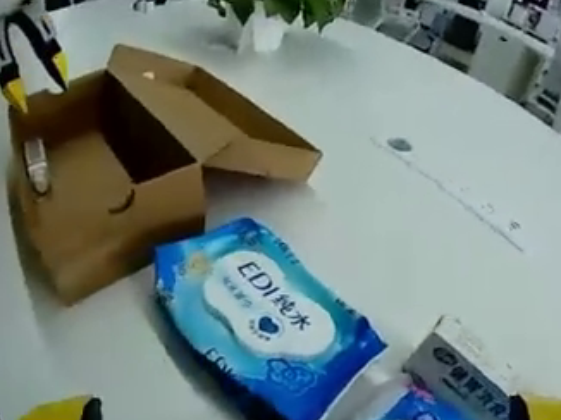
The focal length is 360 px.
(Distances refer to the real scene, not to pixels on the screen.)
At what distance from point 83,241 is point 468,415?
333 millimetres

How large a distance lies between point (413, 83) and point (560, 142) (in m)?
0.41

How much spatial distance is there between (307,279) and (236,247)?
0.217ft

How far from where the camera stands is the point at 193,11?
3.603 ft

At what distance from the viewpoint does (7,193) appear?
0.38m

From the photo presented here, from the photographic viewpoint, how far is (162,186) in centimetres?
28.5

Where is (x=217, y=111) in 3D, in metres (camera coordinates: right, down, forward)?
(-0.093, -0.147, 0.517)

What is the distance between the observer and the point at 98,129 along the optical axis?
0.49 meters

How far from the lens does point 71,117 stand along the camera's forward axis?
450mm

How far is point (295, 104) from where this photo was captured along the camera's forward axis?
59.4cm

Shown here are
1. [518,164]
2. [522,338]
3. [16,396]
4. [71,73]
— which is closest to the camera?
[16,396]

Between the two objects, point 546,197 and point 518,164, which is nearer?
point 546,197

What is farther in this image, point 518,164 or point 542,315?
point 518,164

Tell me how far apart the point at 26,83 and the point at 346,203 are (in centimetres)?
74.9

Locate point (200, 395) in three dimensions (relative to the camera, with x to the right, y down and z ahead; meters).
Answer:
(-0.062, 0.137, 0.242)

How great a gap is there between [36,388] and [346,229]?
342 millimetres

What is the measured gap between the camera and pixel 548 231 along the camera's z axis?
431 mm

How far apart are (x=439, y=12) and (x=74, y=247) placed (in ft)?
16.02

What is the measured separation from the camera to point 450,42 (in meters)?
3.98

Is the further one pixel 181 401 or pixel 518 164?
pixel 518 164

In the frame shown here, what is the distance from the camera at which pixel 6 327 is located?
0.832ft

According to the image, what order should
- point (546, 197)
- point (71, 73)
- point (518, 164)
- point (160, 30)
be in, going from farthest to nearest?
point (160, 30) → point (71, 73) → point (518, 164) → point (546, 197)

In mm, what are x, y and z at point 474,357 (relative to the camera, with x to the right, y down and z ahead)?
(137, 102, 215)
